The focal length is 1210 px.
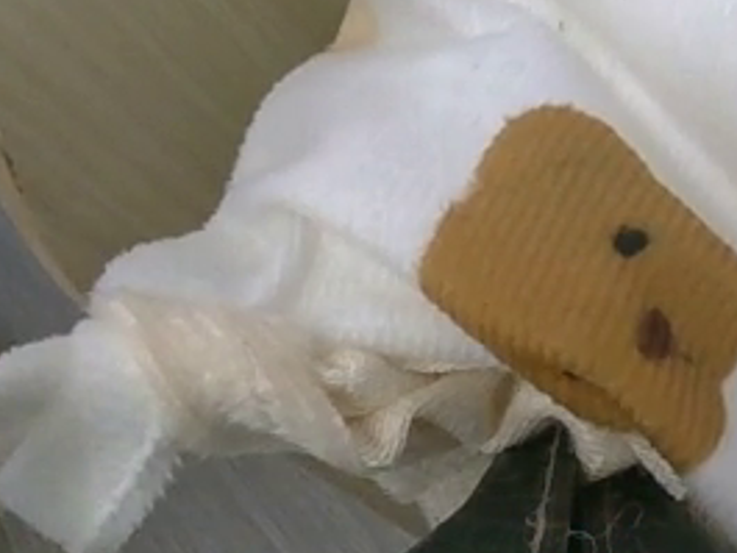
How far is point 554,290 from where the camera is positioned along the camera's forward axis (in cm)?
10.6

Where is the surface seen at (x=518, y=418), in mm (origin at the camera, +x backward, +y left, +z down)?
(-117, -15, 14)

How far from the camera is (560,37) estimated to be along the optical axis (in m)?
0.120

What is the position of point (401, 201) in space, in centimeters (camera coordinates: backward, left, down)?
(-11.4, -0.4, -0.7)

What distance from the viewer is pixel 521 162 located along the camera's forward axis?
11.3 cm

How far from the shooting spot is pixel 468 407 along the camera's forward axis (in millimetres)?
115

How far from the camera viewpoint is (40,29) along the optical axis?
183 millimetres

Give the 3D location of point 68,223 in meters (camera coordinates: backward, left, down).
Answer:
(-0.200, 0.045, -0.008)

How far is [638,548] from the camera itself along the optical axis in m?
0.095

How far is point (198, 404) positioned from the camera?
0.369ft

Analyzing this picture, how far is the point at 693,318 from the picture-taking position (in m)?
0.106

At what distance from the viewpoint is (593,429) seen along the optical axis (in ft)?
0.356
